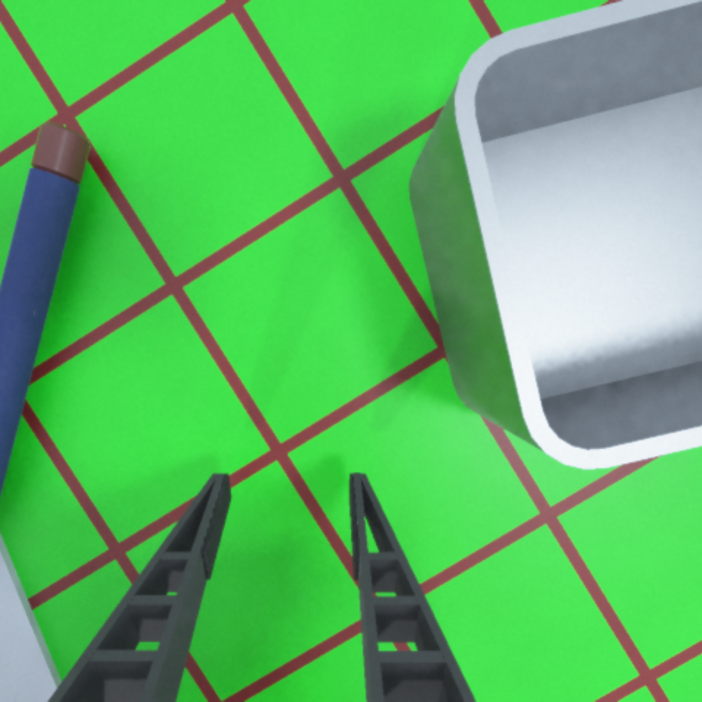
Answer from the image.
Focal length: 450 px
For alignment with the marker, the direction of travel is left.
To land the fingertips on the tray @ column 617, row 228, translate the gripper 87 mm right, 60 mm up and 32 mm forward.
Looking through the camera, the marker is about 114 mm away.
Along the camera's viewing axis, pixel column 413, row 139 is 123 mm out.
